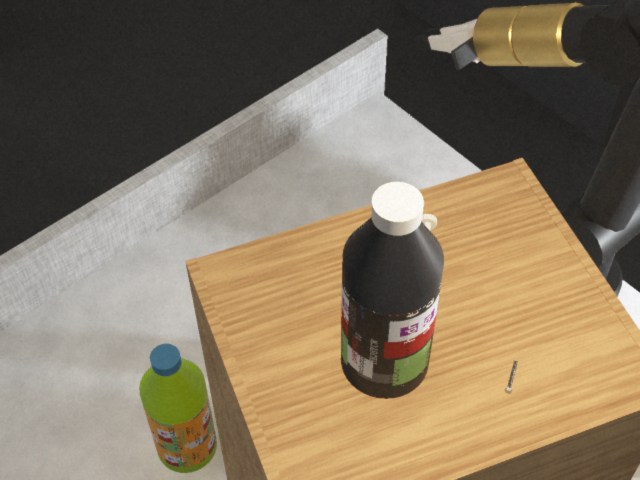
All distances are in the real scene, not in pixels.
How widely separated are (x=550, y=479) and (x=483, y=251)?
178 mm

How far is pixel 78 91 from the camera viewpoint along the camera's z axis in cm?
283.0

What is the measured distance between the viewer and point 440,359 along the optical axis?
73.3cm

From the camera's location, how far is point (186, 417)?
3.413 feet

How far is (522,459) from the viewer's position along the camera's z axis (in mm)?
695

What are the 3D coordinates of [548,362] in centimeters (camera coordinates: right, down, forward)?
(16.5, 8.8, 73.0)

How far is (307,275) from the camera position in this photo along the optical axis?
0.779 meters

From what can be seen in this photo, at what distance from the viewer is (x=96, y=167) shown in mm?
2657

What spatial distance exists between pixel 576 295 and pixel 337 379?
19.5 centimetres

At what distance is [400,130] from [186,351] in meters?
0.461

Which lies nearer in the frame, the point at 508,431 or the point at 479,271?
the point at 508,431

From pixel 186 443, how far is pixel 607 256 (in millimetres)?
514

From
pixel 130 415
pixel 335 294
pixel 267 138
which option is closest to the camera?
pixel 335 294

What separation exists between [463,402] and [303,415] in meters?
0.113

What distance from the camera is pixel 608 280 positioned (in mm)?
1250

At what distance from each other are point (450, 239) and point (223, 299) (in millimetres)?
184

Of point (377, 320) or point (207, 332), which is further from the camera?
point (207, 332)

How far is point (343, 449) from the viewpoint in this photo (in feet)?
2.264

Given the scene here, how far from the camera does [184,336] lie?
124.7 cm

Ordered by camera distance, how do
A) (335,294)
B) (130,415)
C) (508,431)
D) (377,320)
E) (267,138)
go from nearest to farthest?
1. (377,320)
2. (508,431)
3. (335,294)
4. (130,415)
5. (267,138)

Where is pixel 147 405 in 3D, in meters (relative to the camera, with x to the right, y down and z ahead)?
(-0.176, 0.169, 1.034)

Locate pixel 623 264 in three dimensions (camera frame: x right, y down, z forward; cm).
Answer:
(73.4, 5.9, 245.2)
